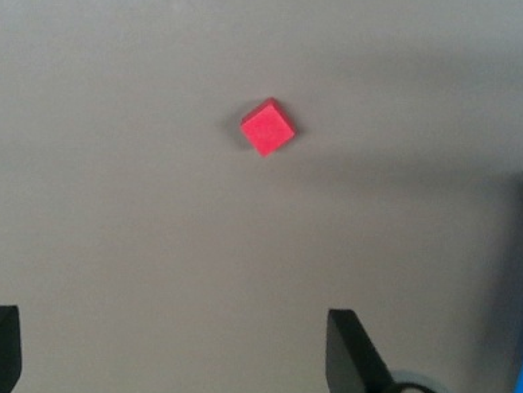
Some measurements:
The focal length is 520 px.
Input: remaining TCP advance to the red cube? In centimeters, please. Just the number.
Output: 28.9
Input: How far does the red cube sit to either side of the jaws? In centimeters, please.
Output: 6.1 to the right
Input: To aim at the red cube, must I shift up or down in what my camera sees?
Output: up
